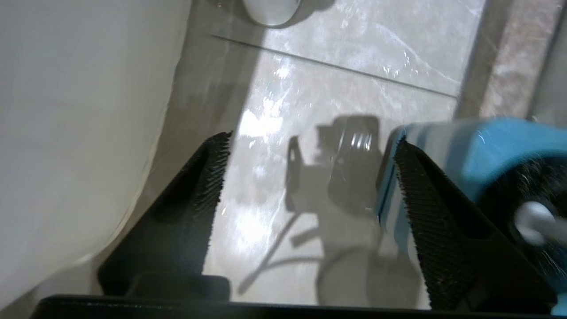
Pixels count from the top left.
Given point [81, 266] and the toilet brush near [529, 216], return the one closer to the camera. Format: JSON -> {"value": "toilet brush near [529, 216]"}
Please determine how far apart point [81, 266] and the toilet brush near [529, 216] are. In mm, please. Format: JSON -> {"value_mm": 412}
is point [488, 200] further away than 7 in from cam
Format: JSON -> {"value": false}
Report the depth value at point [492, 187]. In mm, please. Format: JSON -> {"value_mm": 130}
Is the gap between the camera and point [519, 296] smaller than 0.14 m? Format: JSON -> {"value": true}
